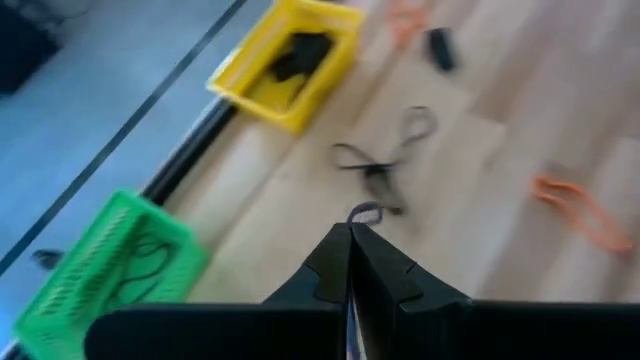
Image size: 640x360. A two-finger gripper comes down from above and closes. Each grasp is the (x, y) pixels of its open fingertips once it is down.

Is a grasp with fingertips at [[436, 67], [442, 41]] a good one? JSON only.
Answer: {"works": false, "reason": "too_narrow"}

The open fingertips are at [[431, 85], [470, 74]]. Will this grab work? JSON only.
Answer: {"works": false, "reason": "misses"}

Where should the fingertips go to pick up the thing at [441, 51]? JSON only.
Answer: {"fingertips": [[421, 60], [459, 50]]}

